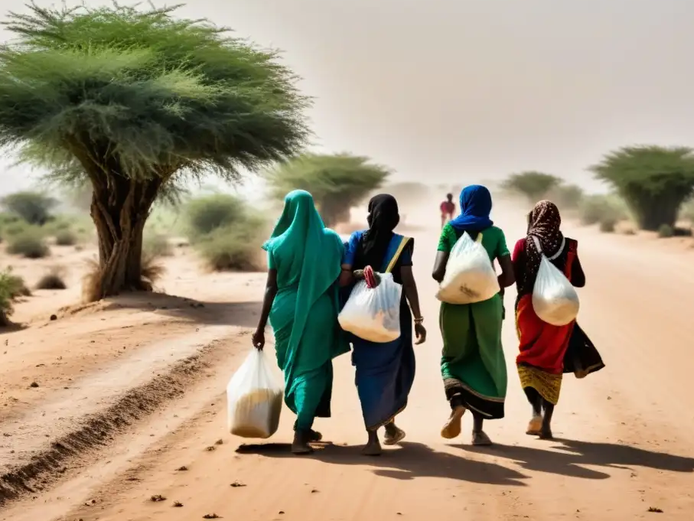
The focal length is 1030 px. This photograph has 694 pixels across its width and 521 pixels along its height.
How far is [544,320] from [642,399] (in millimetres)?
2577

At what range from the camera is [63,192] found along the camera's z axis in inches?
988

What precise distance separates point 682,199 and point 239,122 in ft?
80.1

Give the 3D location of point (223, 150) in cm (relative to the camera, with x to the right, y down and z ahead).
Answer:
(-226, -203, 1900)

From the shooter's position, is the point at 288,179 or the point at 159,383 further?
the point at 288,179

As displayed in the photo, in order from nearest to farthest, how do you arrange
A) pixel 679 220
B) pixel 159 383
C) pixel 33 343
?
pixel 159 383
pixel 33 343
pixel 679 220

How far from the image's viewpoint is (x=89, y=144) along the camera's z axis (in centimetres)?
1761

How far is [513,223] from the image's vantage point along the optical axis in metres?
53.3

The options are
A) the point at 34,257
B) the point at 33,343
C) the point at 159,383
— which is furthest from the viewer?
the point at 34,257

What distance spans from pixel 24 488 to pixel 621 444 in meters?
4.50

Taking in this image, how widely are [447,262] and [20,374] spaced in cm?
516

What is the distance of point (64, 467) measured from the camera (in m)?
7.59

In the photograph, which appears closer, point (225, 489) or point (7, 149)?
point (225, 489)

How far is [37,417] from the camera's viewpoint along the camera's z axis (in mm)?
8727

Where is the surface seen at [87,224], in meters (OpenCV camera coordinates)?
(-14.05, -1.95, 56.08)

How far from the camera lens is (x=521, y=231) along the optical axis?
42318mm

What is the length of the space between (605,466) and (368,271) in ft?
7.19

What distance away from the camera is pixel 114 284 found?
59.7 feet

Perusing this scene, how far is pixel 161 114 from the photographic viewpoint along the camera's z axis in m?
17.1

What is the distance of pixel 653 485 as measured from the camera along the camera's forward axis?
684cm

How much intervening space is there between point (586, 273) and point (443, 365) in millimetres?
15521

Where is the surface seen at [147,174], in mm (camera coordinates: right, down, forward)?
(-3450, -1481, 17867)

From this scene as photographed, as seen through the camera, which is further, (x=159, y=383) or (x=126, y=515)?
(x=159, y=383)
